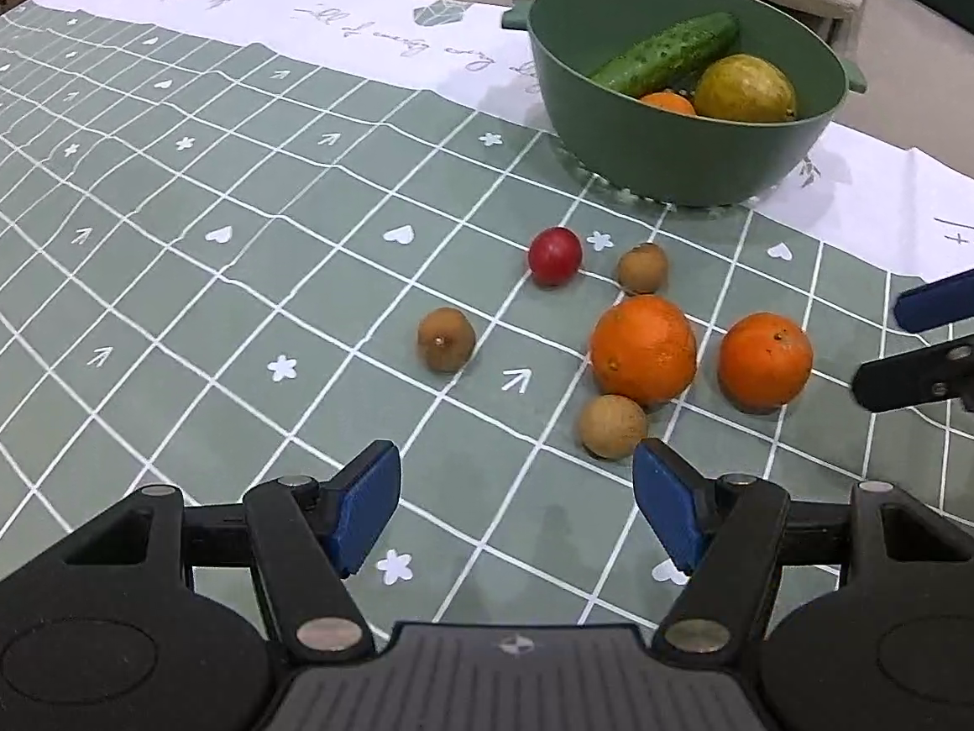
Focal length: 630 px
Operator: If I crop a thin strip at a time from the right side, which of the yellow-green fruit @ 738,89 or the red cherry tomato @ 556,252 stays in the picture longer?
Options: the red cherry tomato | the yellow-green fruit
Robot: the red cherry tomato
Operator: A tally swapped the sizes of the two items. Which item, the orange @ 640,350 or the green bowl @ 654,153, did it record as the small one?
Options: the green bowl | the orange
Robot: the green bowl
Operator: Which would need the larger protective sleeve, the green bowl @ 654,153 or the red cherry tomato @ 556,252?
Options: the green bowl | the red cherry tomato
Robot: the green bowl
